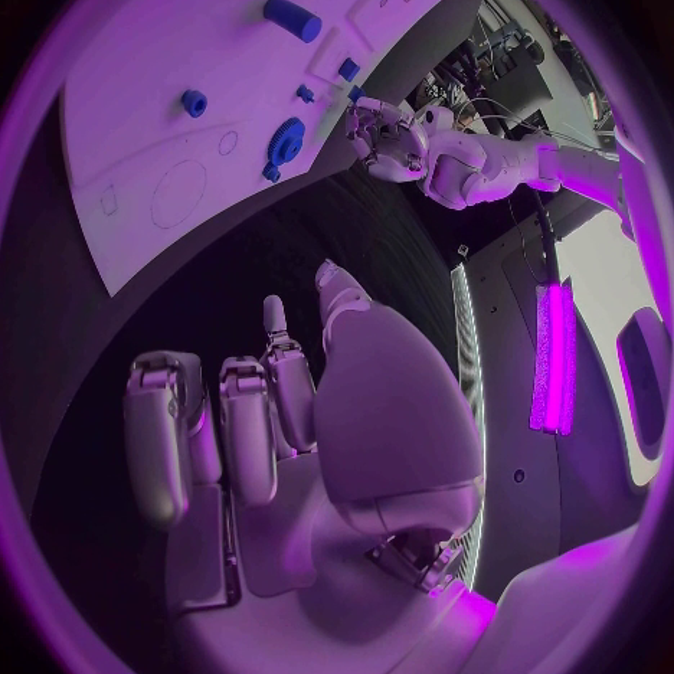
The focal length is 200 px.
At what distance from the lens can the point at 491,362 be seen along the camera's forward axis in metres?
1.36

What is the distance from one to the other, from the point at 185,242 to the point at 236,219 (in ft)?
0.36

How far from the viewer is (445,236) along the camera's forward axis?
2.44 metres

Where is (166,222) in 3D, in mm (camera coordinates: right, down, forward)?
(-166, -91, 132)

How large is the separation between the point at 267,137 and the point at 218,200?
8.6 centimetres

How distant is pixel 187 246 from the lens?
208mm

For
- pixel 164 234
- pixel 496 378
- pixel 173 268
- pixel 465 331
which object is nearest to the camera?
pixel 164 234

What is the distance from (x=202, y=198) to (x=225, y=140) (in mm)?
58

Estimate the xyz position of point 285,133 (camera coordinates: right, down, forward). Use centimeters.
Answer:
(-6.1, -20.3, 18.5)

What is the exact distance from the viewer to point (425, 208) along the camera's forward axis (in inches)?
92.45

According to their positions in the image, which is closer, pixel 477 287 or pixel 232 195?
pixel 232 195

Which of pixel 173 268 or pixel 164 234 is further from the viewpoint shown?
pixel 173 268

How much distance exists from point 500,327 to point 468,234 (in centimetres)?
148.3

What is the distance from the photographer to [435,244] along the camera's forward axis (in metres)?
2.53

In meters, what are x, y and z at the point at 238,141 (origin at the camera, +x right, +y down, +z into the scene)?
(-0.100, -0.162, 0.146)

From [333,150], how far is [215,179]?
0.36 meters

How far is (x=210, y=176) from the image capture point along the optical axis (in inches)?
5.84

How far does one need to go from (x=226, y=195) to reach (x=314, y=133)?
0.18 meters

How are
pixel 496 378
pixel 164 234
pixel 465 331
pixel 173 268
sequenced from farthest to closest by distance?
1. pixel 465 331
2. pixel 496 378
3. pixel 173 268
4. pixel 164 234

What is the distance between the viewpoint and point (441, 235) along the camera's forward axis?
2457mm

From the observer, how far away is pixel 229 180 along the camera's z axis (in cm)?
18.1

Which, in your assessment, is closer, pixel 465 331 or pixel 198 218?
pixel 198 218

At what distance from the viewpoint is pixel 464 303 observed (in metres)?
2.02
